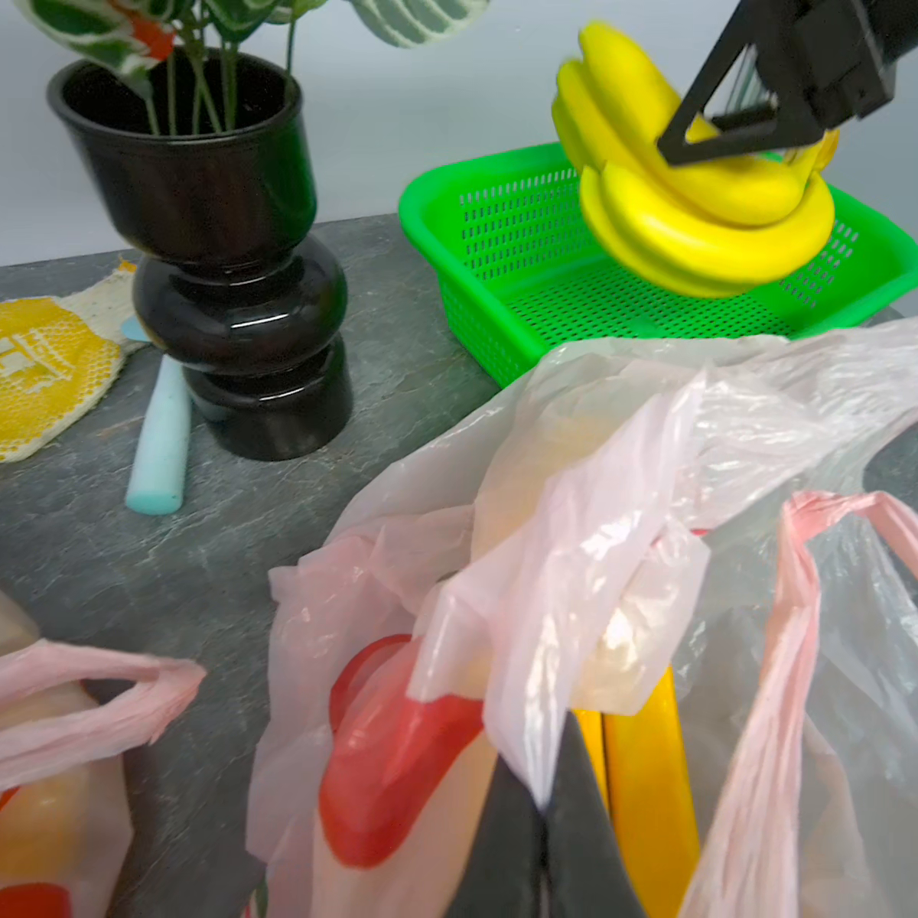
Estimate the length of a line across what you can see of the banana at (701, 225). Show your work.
Physical span: about 13.3 cm
Endpoints: (609, 222), (831, 231)
Apparent span = sqrt((831 - 609)^2 + (231 - 222)^2) = 222 px
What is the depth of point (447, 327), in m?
0.425
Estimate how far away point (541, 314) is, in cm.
44.7
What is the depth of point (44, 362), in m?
0.334
